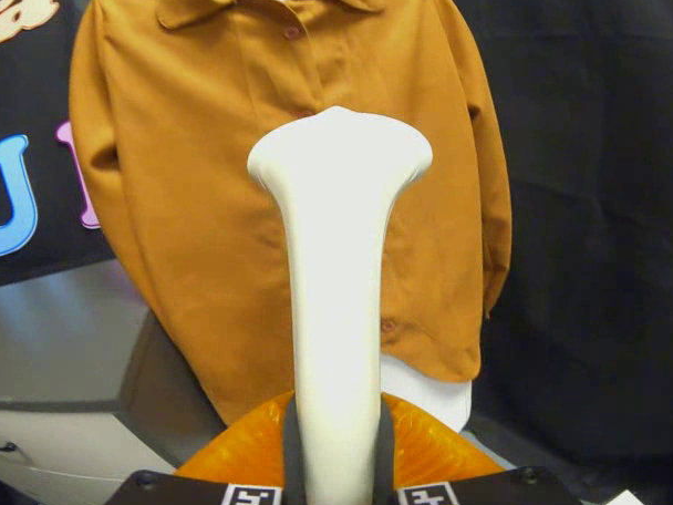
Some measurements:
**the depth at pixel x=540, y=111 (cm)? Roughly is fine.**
62 centimeters

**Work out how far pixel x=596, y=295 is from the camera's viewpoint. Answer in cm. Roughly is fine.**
62 centimeters

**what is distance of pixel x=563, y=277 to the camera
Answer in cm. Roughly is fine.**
69 centimeters

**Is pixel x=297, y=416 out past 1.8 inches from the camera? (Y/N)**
Y

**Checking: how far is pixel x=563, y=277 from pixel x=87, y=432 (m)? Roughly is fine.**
0.87 meters

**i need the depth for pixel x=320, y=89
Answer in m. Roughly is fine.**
0.31 meters

